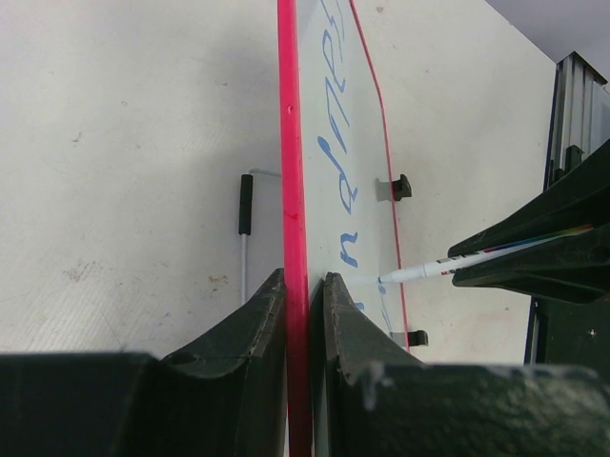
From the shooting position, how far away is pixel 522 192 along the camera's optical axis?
53.4 cm

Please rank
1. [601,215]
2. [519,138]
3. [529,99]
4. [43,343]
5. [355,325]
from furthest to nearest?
[529,99] > [519,138] > [43,343] > [601,215] > [355,325]

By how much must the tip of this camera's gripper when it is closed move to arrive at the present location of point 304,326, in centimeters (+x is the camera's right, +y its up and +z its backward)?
(-0.1, -0.9, 3.3)

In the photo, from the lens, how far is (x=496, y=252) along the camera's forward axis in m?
0.227

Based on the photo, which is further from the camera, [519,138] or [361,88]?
[519,138]

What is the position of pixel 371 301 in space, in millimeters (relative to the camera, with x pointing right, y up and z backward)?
(37, -41, -229)

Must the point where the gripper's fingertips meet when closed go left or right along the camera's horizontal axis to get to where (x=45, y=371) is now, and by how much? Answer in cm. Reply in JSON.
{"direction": "left", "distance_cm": 2.3}

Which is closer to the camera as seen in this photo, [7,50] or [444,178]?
[7,50]

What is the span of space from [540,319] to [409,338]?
0.211 meters

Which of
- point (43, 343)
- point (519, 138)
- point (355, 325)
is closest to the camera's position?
point (355, 325)

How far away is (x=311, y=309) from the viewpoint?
4.81 inches

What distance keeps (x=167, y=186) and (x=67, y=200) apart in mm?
71

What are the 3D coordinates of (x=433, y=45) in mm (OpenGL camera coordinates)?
(169, 241, -536)

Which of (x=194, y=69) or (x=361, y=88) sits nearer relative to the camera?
(x=361, y=88)

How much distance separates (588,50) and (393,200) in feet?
1.806

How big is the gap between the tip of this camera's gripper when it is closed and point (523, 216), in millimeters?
138

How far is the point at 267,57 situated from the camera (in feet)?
1.359

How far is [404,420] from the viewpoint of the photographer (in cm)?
3.1

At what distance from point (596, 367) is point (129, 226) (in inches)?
22.01

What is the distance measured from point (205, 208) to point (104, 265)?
87 mm

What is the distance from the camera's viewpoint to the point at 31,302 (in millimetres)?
278

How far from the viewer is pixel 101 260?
0.302 meters

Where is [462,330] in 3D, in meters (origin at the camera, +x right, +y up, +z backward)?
(0.166, -0.108, -0.424)

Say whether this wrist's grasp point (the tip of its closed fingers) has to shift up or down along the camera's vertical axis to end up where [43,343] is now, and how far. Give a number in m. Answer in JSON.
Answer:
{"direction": "down", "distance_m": 0.057}

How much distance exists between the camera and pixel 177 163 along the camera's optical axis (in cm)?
34.6

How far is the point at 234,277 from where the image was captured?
33.9 centimetres
